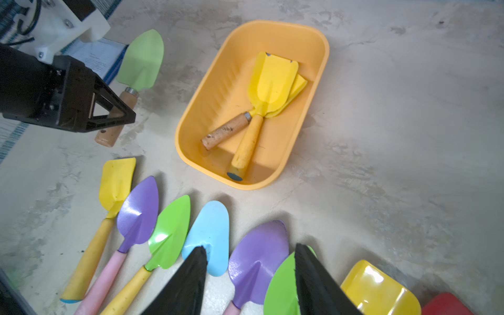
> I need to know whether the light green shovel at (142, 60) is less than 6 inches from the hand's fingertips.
No.
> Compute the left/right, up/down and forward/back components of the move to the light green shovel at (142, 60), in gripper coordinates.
Left: 7.2 inches, up: 3.5 inches and forward: 10.7 inches.
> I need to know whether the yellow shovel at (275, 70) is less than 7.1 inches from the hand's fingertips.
No.
